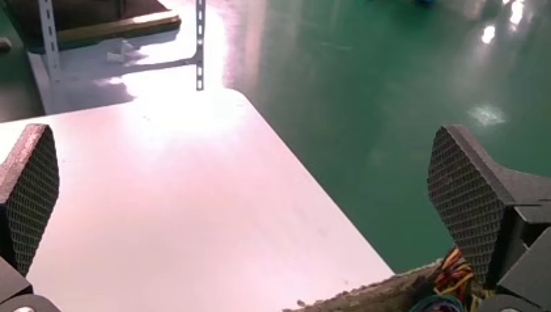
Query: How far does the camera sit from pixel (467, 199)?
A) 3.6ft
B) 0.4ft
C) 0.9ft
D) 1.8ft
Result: B) 0.4ft
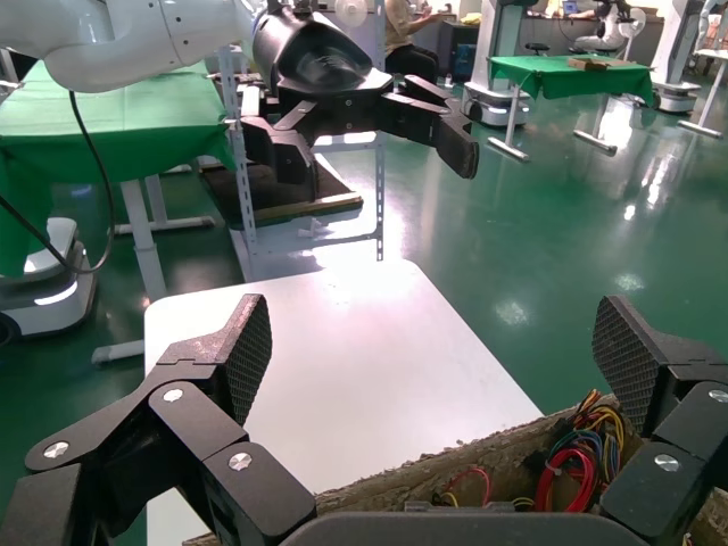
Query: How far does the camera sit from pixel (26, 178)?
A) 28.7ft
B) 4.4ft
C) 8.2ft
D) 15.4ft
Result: B) 4.4ft
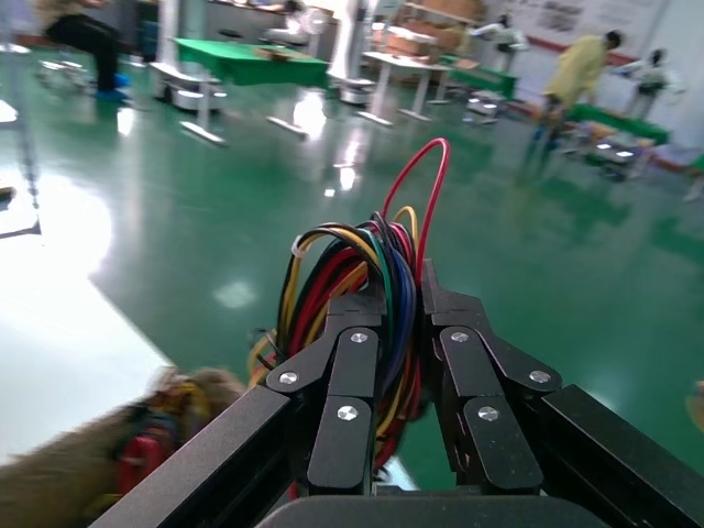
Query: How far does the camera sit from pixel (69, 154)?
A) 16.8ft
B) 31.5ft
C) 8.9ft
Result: C) 8.9ft
